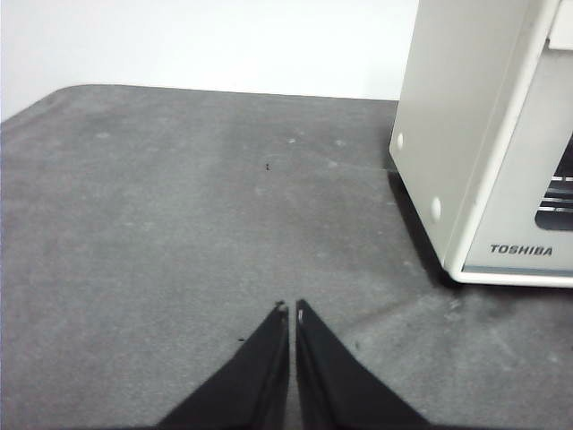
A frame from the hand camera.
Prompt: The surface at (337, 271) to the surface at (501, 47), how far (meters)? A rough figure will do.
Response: 0.18 metres

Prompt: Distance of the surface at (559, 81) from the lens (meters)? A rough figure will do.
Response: 0.20 metres

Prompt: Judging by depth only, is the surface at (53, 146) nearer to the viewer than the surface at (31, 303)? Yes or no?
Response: No

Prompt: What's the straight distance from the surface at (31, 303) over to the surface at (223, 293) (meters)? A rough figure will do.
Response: 0.13 metres

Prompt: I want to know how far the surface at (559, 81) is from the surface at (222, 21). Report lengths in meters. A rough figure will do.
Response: 0.55 metres

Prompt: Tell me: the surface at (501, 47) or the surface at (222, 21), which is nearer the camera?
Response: The surface at (501, 47)

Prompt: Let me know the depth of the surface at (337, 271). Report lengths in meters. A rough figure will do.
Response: 0.32 metres

